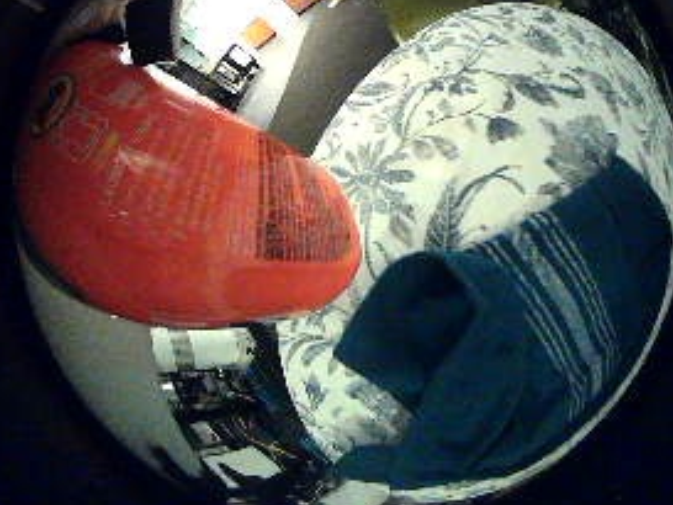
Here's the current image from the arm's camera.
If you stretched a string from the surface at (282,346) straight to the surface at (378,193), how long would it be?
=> Somewhere around 23.4 centimeters.
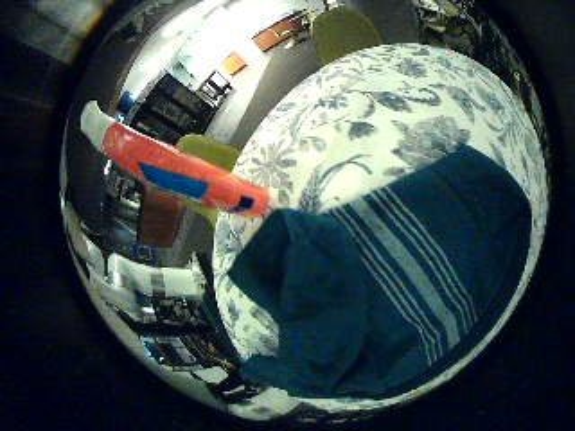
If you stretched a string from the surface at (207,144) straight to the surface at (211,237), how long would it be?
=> Somewhere around 152.1 centimeters.
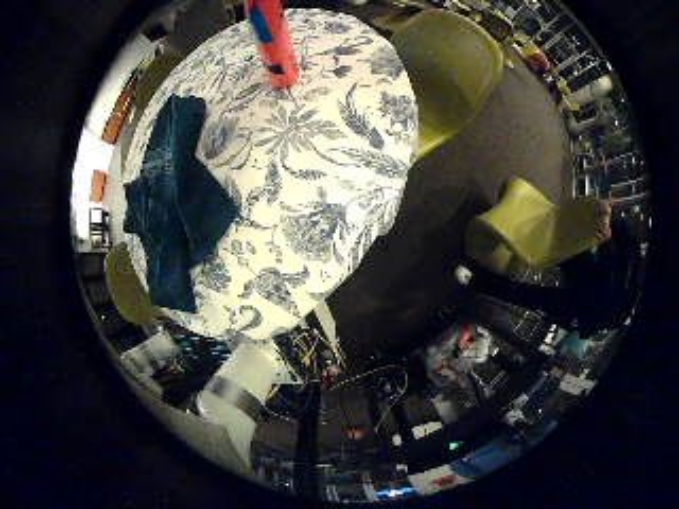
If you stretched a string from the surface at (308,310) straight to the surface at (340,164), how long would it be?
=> Somewhere around 21.0 centimeters.
